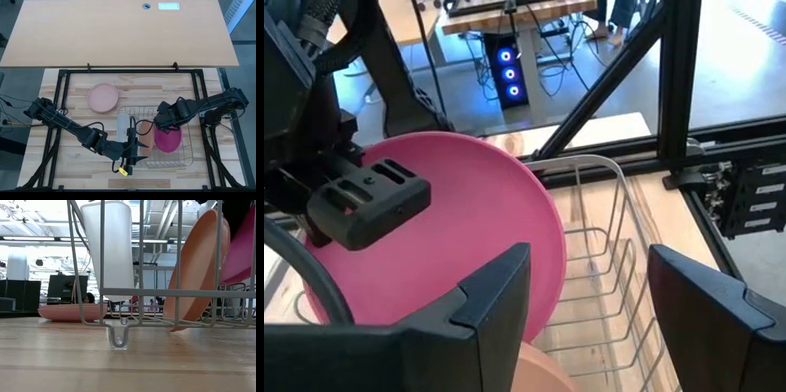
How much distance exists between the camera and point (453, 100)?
2611mm

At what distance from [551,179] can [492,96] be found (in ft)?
7.03

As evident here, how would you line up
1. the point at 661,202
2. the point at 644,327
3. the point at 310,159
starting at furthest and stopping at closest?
1. the point at 661,202
2. the point at 644,327
3. the point at 310,159

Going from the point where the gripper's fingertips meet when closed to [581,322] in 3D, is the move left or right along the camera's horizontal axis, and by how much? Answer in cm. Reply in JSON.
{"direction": "right", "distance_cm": 4.1}

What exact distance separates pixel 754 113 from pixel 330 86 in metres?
2.16

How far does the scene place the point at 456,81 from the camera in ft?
9.43

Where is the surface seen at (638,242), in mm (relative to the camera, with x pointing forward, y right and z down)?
(441, 147, 59)

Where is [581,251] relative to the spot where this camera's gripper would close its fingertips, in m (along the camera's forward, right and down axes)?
(0.343, 0.052, 0.052)

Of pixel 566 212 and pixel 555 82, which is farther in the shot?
pixel 555 82

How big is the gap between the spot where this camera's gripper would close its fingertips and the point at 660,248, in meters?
0.02

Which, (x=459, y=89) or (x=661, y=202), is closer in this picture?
(x=661, y=202)

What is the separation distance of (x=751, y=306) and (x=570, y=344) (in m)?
0.33

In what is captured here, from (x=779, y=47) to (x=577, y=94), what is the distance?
1.52 meters

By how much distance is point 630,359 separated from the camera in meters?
0.34

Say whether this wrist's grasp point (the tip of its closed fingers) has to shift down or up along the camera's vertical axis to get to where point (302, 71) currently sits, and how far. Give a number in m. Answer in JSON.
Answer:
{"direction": "up", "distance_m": 0.062}

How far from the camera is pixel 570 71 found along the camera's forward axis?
261.1cm

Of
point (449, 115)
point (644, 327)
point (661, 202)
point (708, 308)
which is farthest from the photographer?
point (449, 115)

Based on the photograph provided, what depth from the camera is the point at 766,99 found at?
6.255 feet

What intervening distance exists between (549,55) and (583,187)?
2.54m

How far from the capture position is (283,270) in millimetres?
536

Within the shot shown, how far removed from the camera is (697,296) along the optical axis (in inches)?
2.83

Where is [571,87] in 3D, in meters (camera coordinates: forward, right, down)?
(2.435, 0.327, -0.753)

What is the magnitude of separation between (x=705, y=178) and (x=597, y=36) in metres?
2.65

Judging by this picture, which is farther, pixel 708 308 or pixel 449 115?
pixel 449 115

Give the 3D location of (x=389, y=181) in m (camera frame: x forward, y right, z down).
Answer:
(0.200, -0.073, -0.008)

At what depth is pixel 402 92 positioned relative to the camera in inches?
17.21

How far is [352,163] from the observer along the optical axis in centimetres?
22.8
